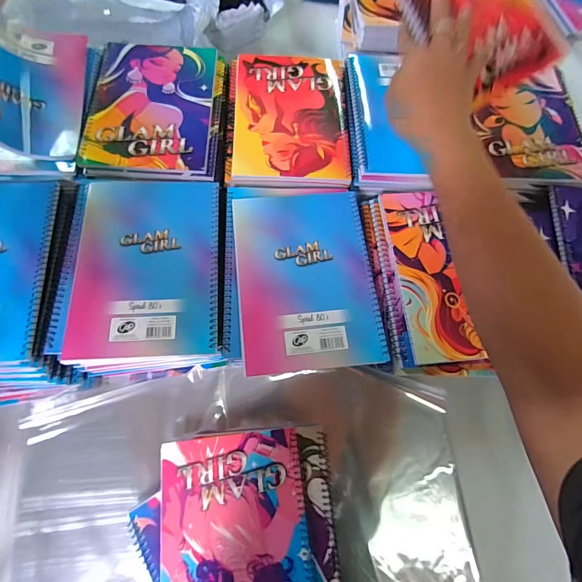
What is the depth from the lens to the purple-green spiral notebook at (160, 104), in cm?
45.2
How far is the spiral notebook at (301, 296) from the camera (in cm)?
38.7
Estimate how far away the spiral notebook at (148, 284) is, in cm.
38.2
